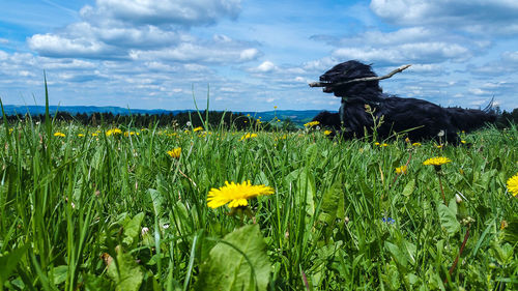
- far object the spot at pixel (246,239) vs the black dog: black dog
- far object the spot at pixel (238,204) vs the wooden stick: wooden stick
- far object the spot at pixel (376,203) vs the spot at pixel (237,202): spot at pixel (376,203)
